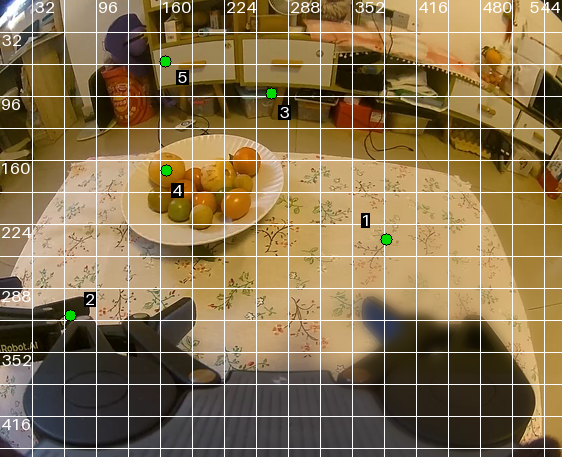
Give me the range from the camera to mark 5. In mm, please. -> around 854 mm
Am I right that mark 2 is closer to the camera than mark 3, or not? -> yes
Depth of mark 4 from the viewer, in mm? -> around 308 mm
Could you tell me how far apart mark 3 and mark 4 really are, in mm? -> around 920 mm
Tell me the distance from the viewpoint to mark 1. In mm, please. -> around 309 mm
